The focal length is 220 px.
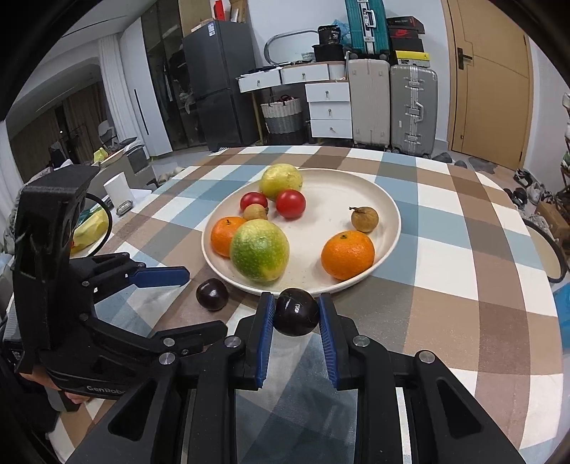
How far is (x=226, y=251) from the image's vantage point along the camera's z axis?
20.9 centimetres

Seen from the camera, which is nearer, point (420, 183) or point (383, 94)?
point (420, 183)

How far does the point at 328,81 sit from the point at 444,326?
1.905m

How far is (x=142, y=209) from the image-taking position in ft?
1.245

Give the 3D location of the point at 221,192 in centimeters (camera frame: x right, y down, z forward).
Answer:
(-12.7, -9.3, 35.5)

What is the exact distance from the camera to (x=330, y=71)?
1319 mm

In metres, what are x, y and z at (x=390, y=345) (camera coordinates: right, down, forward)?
(0.071, 0.073, 0.139)

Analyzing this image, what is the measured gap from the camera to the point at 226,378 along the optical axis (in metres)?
0.058

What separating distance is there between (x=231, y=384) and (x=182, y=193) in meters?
0.413

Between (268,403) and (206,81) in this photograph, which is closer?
(268,403)

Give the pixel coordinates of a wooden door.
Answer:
[492,82]

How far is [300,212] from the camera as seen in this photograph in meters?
0.250

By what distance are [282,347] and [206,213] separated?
237 millimetres

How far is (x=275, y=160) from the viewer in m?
0.434

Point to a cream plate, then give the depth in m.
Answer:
[335, 189], 0.292 m

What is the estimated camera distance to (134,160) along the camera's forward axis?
1393 mm

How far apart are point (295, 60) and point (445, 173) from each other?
2159 millimetres

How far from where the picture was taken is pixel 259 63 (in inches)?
68.74

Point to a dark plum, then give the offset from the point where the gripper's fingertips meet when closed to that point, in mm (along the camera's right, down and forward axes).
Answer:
(213,294), offset (-70, 4, 43)

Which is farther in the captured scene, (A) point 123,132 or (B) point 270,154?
(A) point 123,132
